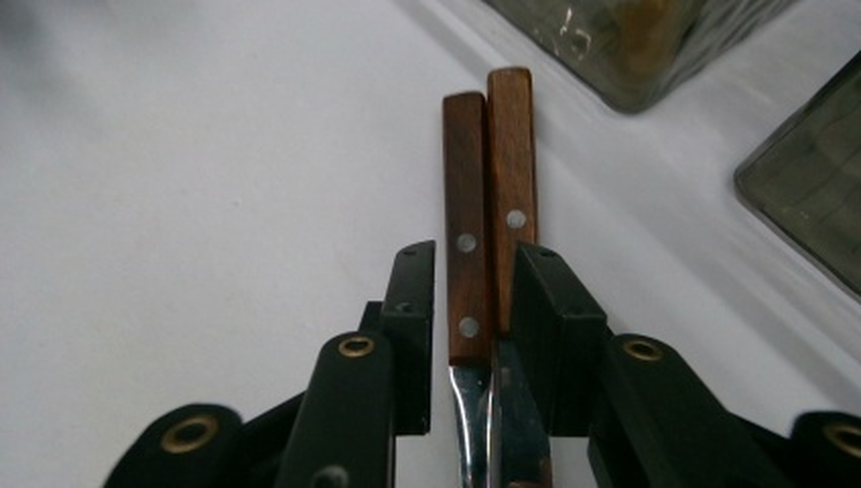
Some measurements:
The smooth wooden handle near (464, 114): how wide (m)?
That'd be about 0.012 m.
Can you tell how far the smooth wooden handle near (464, 114) is from the camera (m)?
0.156 m, roughly.
